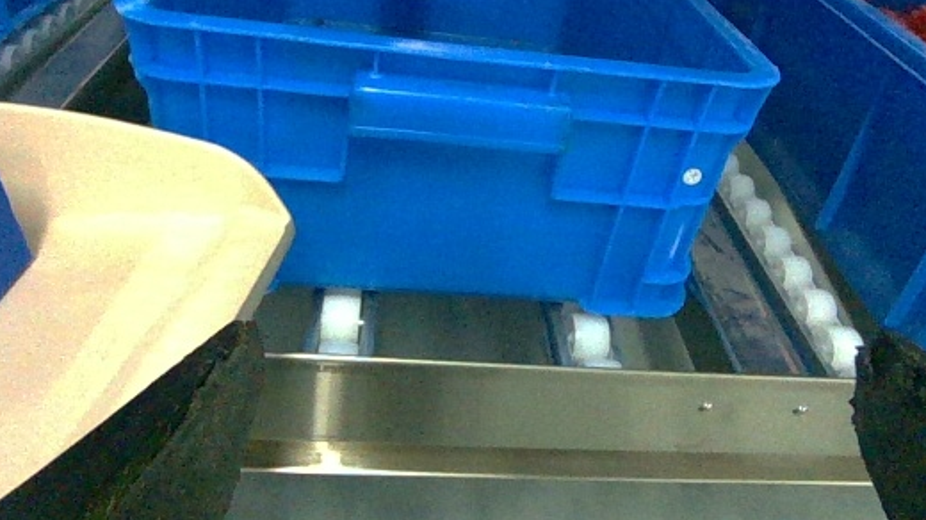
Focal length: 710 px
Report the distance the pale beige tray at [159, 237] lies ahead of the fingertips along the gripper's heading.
Around 152mm
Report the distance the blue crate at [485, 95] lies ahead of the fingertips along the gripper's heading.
Around 229mm
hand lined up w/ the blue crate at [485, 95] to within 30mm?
Nope
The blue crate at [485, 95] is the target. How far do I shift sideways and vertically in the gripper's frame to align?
Left by 9mm; down by 68mm
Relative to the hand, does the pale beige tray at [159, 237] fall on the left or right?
Left
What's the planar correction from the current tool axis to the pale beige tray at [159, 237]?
Left by 138mm; down by 96mm
